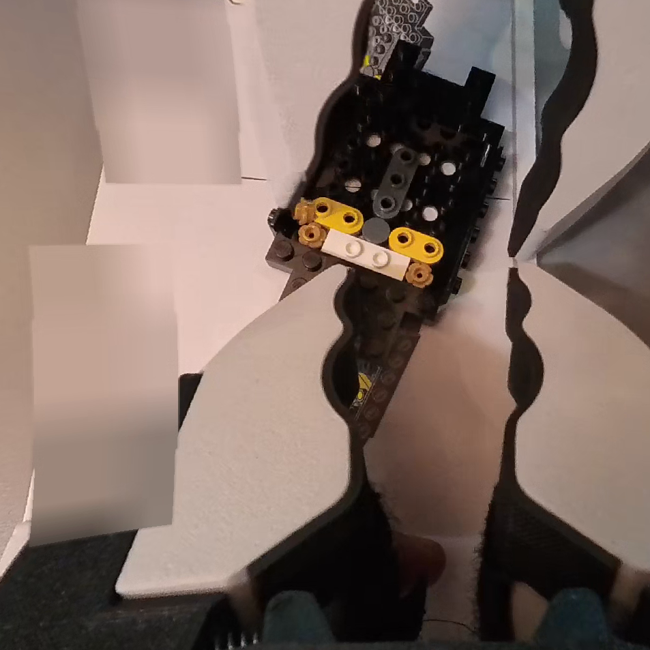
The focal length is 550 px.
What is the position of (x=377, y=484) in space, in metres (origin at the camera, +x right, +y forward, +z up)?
(0.015, 0.145, -0.041)

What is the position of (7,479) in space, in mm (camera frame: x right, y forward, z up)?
(-74, 156, -38)

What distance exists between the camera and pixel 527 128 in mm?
166

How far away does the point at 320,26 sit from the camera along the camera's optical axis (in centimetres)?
10.7

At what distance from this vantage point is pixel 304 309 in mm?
113

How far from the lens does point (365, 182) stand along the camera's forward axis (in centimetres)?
16.0

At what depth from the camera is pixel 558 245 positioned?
15.8 centimetres

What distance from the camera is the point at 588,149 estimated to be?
0.116 m

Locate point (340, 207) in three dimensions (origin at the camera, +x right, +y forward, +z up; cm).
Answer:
(0.6, 15.7, 3.4)

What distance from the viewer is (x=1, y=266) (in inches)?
6.69

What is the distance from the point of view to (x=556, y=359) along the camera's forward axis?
0.290 feet

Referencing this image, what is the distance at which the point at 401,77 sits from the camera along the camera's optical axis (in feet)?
0.528
